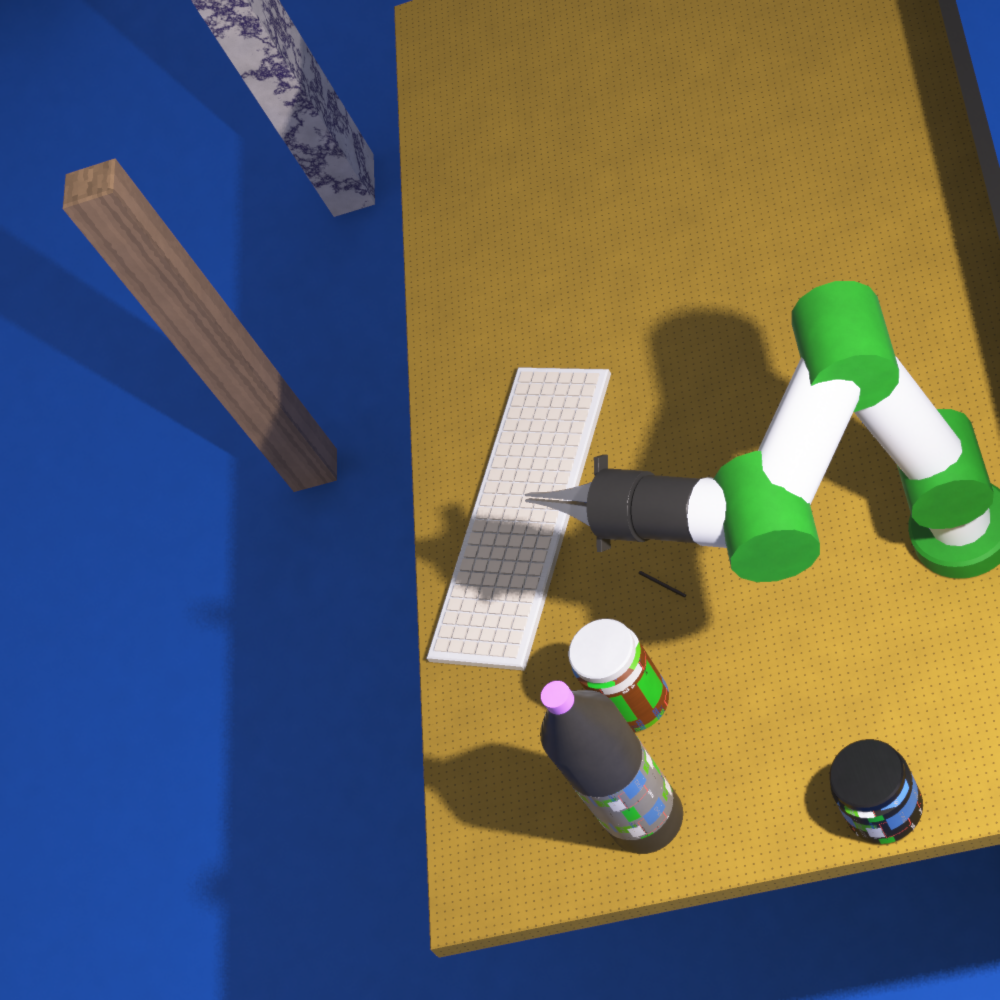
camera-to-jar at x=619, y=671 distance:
233 cm.
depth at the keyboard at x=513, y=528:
264 cm.
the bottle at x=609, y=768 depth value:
219 cm.
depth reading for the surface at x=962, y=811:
224 cm.
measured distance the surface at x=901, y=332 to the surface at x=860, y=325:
55 cm.
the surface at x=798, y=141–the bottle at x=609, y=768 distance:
104 cm.
